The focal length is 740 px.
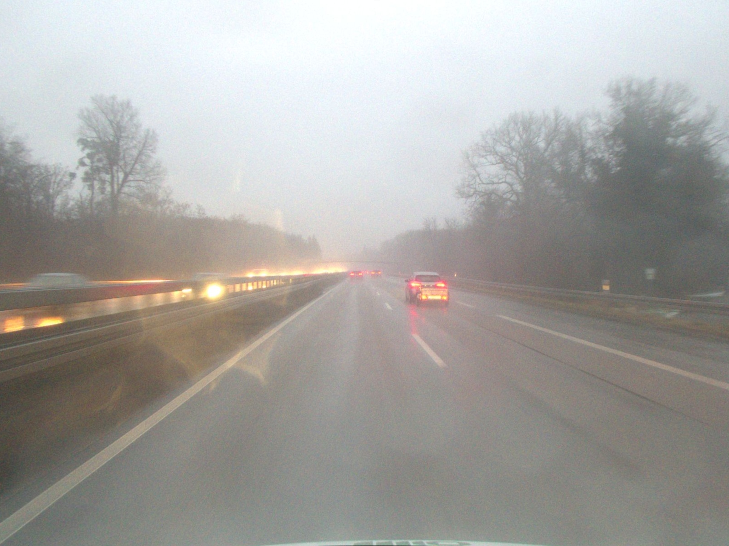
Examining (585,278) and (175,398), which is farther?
(585,278)

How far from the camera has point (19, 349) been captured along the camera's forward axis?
26.6 ft

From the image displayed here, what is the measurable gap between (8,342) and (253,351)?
601 cm

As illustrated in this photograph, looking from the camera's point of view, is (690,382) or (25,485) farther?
(690,382)

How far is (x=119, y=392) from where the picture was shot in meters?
7.64

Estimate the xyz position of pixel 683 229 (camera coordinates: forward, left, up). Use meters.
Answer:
(71.47, -31.12, 4.07)

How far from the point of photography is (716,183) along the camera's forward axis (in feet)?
233

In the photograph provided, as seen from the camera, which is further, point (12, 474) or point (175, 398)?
point (175, 398)

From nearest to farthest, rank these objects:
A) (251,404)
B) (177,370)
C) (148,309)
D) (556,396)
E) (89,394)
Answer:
(89,394), (251,404), (556,396), (177,370), (148,309)

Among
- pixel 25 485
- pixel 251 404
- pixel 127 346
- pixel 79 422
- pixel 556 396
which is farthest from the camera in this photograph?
pixel 127 346

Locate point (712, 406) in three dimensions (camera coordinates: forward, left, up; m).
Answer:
(8.72, -4.14, -1.52)

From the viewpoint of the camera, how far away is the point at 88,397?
272 inches

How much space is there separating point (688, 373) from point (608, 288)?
19618mm

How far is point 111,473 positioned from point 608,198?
5864 centimetres

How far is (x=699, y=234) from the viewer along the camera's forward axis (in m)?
71.1

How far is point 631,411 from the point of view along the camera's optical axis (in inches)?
327

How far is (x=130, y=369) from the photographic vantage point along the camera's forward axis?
957cm

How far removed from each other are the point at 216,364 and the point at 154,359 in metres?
0.99

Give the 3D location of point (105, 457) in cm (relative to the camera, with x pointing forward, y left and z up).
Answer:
(600, 210, -143)

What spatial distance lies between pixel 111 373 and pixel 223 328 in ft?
24.0

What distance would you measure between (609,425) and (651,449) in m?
1.04

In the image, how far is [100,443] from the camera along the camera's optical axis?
6426mm

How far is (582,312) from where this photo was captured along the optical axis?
3088 cm
